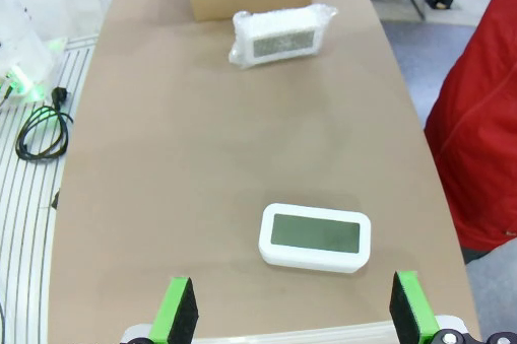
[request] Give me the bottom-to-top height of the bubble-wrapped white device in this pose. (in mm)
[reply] 82
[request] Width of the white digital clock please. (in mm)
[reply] 76
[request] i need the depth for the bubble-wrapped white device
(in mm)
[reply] 588
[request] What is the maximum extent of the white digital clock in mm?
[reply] 133
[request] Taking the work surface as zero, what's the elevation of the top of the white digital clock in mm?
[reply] 47
